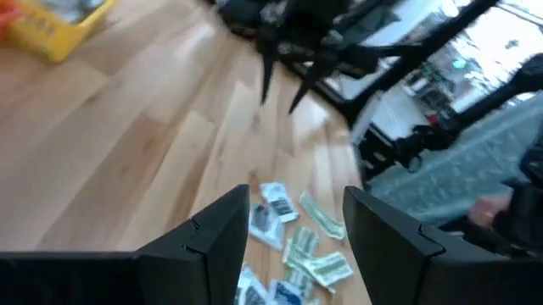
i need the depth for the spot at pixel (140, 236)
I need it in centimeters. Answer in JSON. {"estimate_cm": 22.1}
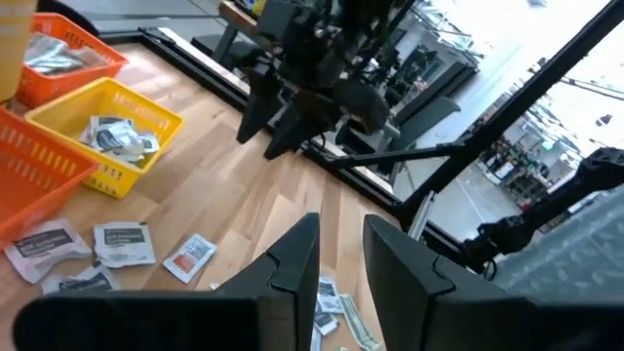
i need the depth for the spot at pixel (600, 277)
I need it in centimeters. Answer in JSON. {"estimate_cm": 185.5}
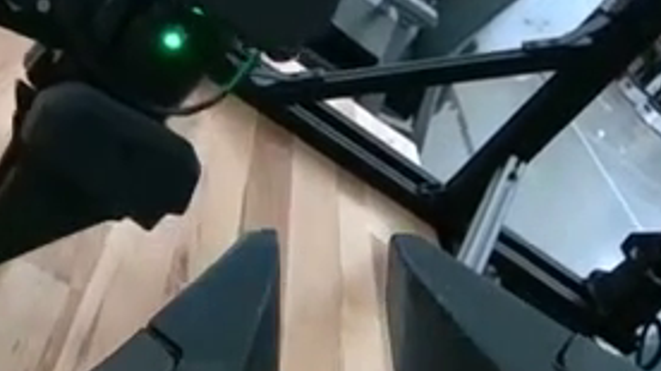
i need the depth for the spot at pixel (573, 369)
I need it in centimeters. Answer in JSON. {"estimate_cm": 7.0}
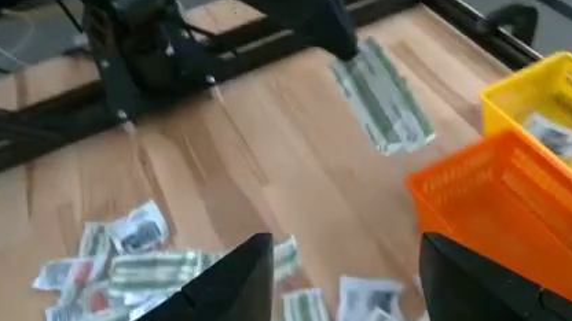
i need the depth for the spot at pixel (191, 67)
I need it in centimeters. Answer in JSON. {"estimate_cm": 53.1}
